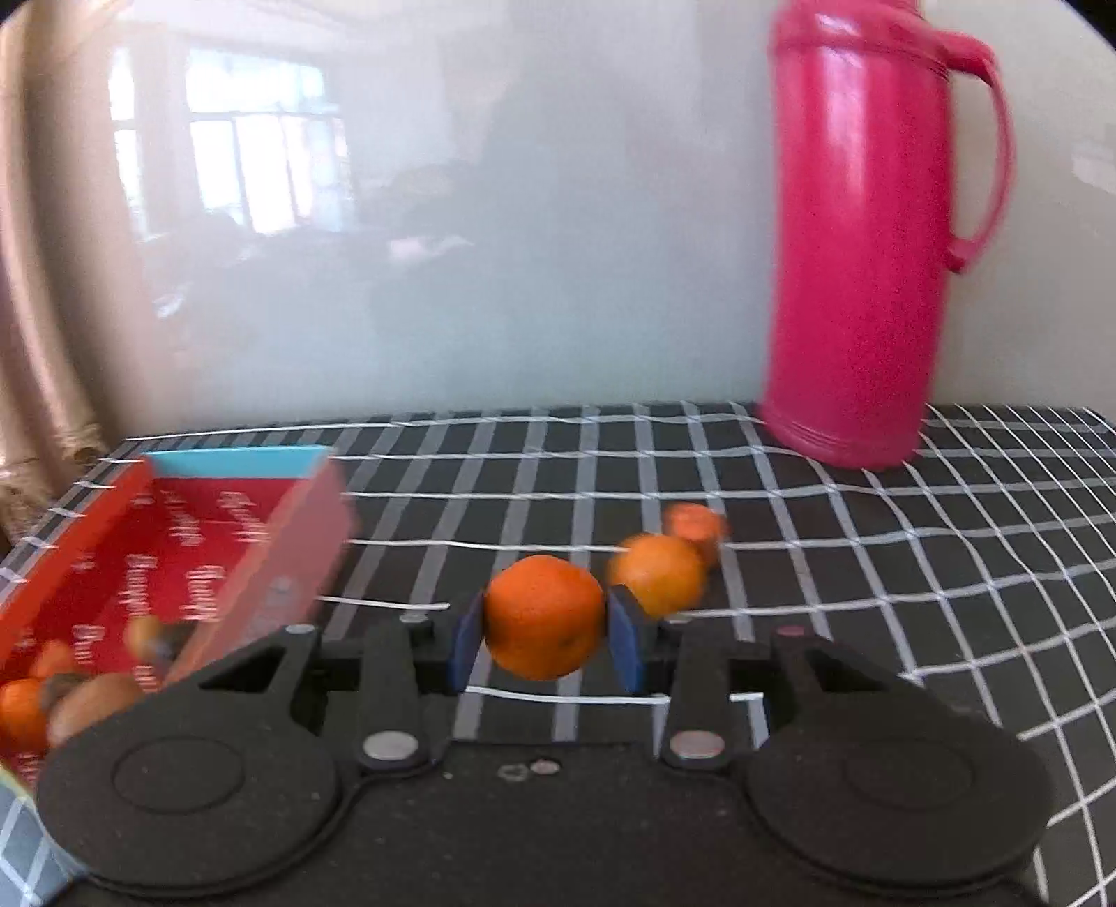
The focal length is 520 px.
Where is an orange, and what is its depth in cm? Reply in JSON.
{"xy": [660, 568], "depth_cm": 21.4}
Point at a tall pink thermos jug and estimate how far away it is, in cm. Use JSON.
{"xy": [870, 247], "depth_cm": 24.3}
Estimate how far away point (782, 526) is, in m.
0.271
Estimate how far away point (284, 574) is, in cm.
21.6
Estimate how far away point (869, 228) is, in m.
0.237
